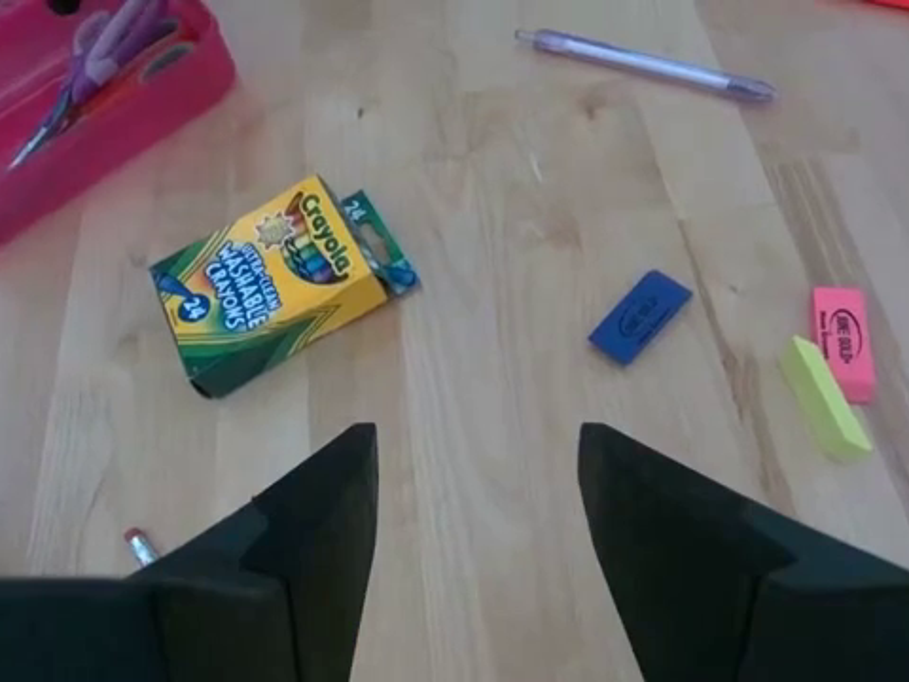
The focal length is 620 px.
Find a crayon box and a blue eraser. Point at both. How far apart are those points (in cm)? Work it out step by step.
Crayon box: pixel (279, 285), depth ~ 28.1 cm
Blue eraser: pixel (641, 317), depth ~ 26.6 cm
Difference across the image ~ 16.1 cm
Depth difference = 28.1 - 26.6 = 1.5 cm
Distance = sqrt(difference across the image**2 + depth difference**2) = sqrt(16.1**2 + 1.5**2) = 16.2 cm
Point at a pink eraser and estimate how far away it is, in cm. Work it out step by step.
Position in the image: (841, 341)
Edges: (821, 348), (867, 341)
Size in pixels = sqrt((867 - 821)**2 + (348 - 341)**2) = 47 px
Real size ~ 1.8 cm
Distance from the camera = focal length * real size / size in pixels = 620 * 1.8 / 47 = 23.7 cm
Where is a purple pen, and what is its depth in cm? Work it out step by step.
Position in the image: (644, 65)
Edges: (515, 33), (773, 96)
Size in pixels = sqrt((773 - 515)**2 + (96 - 33)**2) = 266 px
Real size ~ 14.2 cm
Distance from the camera = focal length * real size / size in pixels = 620 * 14.2 / 266 = 33.1 cm
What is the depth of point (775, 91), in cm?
30.6
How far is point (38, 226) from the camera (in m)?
0.360
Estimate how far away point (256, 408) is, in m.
0.286
